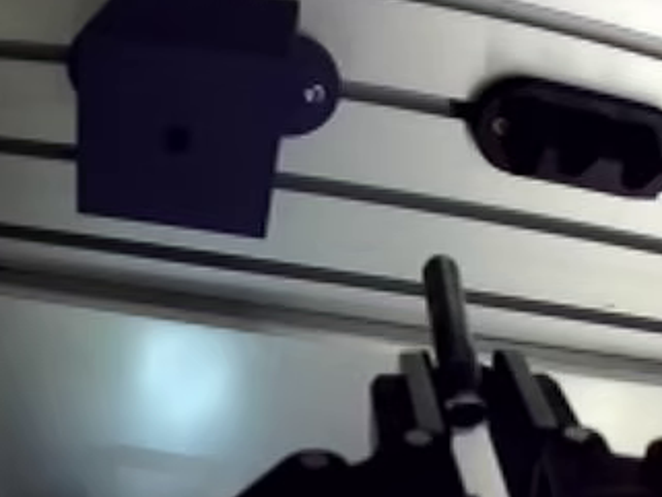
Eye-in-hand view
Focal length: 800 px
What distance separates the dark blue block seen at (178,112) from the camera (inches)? It's 10.8 in away.
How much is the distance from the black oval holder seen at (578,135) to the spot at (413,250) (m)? Somewhere around 0.102 m.
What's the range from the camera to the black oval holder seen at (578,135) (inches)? The depth is 13.0 in.
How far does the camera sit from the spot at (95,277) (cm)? Looks like 40.0 cm.
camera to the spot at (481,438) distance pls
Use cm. Depth: 44.9 cm.
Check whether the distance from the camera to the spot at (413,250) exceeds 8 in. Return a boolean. True
